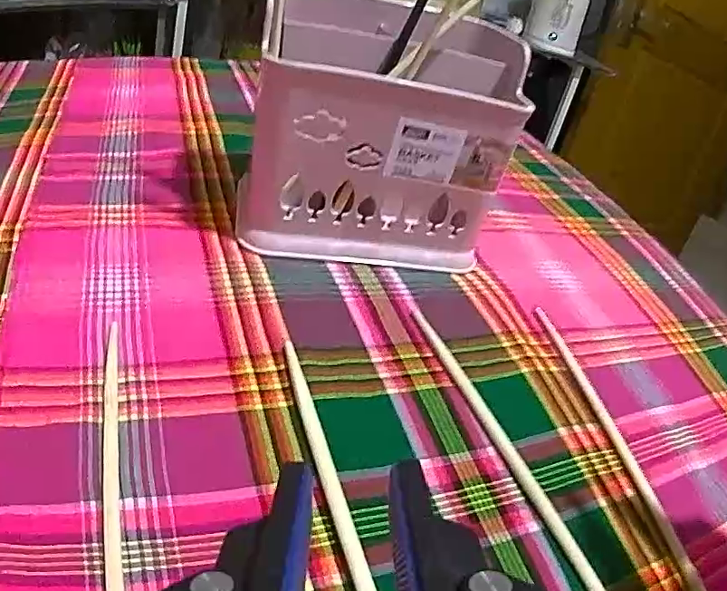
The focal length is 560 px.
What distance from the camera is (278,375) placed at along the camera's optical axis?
0.779 feet

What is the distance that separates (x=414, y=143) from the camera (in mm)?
282

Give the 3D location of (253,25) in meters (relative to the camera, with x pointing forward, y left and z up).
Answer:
(1.372, 0.291, 0.737)

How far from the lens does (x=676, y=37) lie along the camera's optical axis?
1385 millimetres

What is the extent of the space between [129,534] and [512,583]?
139mm

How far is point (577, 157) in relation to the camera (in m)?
1.567

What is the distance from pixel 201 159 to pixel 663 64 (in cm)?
160.4

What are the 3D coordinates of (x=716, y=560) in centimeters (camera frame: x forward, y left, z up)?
(20.4, -17.0, -12.2)

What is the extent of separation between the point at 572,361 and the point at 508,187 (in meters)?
0.222

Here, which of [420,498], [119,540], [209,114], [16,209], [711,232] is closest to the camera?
[420,498]

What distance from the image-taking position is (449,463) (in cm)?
22.1

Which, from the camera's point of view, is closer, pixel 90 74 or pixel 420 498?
pixel 420 498

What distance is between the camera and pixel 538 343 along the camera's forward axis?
298 mm

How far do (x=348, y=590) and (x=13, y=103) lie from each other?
1.556ft

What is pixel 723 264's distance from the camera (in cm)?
246.7

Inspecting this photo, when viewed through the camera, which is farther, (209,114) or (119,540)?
(209,114)

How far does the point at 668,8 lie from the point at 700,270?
1389mm

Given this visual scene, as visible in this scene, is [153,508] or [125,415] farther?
[125,415]

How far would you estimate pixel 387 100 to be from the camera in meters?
0.264

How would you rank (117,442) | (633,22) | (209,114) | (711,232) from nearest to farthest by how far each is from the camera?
1. (117,442)
2. (209,114)
3. (633,22)
4. (711,232)

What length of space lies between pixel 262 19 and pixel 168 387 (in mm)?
1408

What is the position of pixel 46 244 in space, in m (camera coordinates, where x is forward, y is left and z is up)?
(0.268, 0.172, 0.030)

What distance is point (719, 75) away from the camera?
4.993 feet
